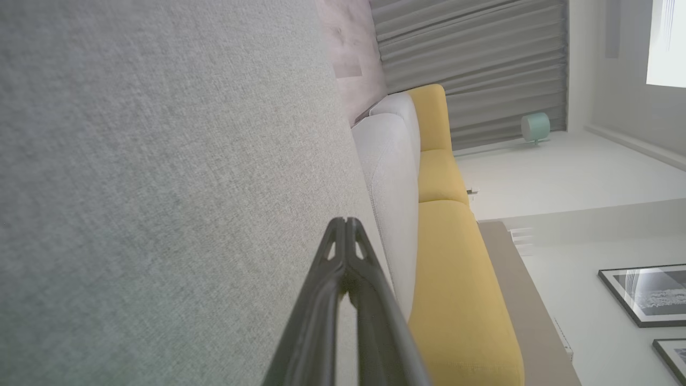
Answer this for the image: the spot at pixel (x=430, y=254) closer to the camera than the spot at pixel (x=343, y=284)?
no
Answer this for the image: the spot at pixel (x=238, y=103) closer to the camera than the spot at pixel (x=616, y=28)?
yes
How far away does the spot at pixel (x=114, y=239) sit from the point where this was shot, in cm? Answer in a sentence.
The camera depth at the spot at pixel (x=114, y=239) is 10.3 cm.
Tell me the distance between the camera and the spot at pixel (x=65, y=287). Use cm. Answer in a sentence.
In camera coordinates, the spot at pixel (x=65, y=287) has a depth of 8.8 cm.
